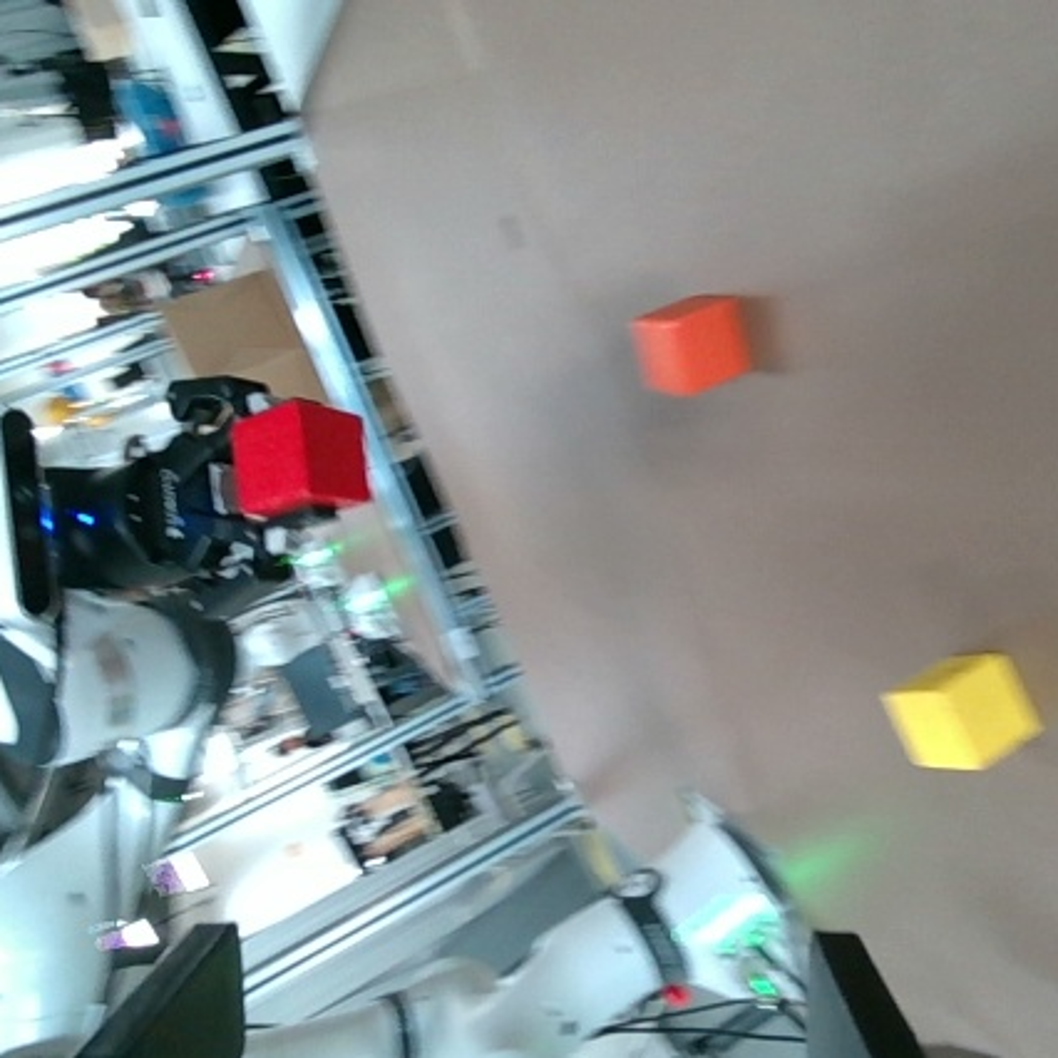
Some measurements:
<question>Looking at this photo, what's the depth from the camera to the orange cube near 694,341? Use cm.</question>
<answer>60.8</answer>
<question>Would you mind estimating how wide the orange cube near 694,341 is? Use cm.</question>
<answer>7.4</answer>
